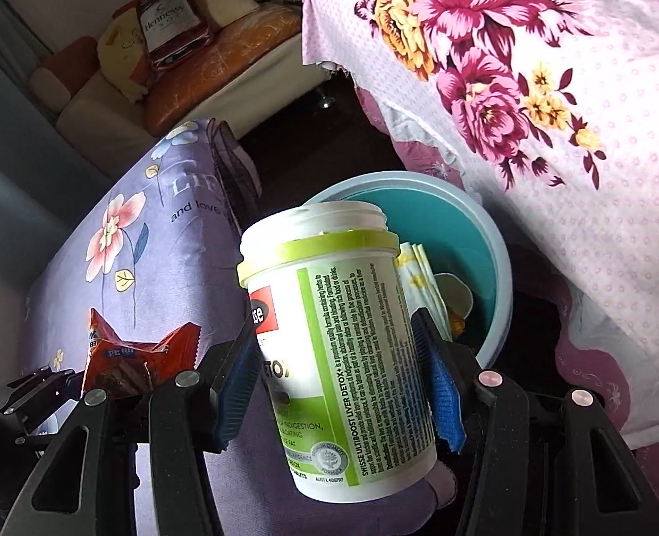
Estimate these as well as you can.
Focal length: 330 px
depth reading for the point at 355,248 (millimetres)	89
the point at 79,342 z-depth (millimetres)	344
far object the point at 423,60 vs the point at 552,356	point at 552,356
